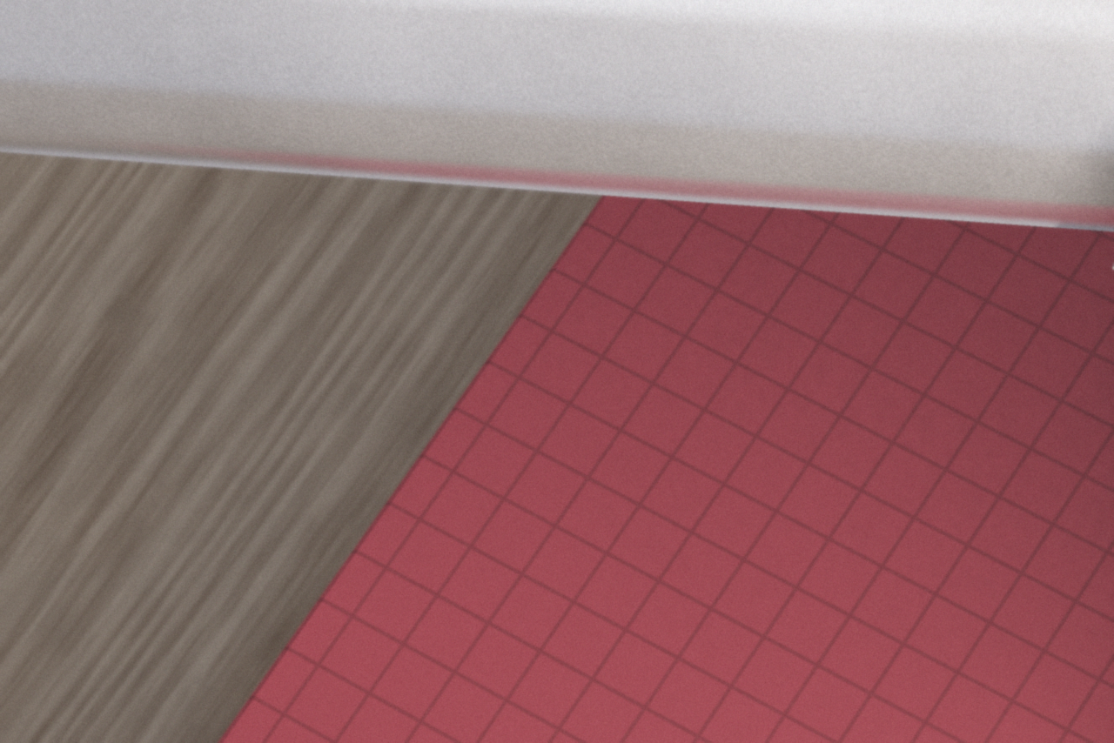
Determine whether pixel (422, 32) or pixel (461, 366) is closer to the camera. Answer in JSON.

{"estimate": "pixel (422, 32)"}

Compared to pixel (1033, 241), how much farther from the lens is pixel (379, 188)? Give it in meters. Answer in JSON.

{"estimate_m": 0.97}

Distance of pixel (580, 444) from the lens? Give it in meters. Answer in JSON.

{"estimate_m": 1.35}

From the camera's point of view, which is nearer: pixel (502, 10) or pixel (369, 660)? Answer in JSON.

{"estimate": "pixel (502, 10)"}

How far off is pixel (580, 444) from pixel (422, 32)? Give it in meters. Answer in JSON.

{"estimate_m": 0.47}

How far are pixel (461, 366) and pixel (1033, 241) from each other? Give it in meters. Answer in JSON.

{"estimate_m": 0.94}

